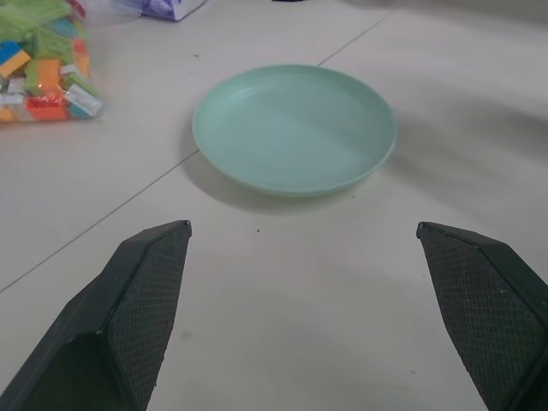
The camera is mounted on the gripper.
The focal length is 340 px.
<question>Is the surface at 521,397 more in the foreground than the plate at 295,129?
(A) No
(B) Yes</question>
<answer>B</answer>
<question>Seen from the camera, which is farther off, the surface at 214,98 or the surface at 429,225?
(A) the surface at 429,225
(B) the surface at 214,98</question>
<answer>B</answer>
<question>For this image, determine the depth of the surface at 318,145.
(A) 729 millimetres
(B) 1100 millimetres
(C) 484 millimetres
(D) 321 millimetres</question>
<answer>D</answer>
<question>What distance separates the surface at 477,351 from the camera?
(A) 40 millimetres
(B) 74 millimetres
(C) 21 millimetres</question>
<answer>B</answer>
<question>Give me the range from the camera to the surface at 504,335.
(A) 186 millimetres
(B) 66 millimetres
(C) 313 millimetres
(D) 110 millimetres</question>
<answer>B</answer>
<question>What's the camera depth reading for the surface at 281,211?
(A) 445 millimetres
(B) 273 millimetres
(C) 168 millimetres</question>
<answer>B</answer>
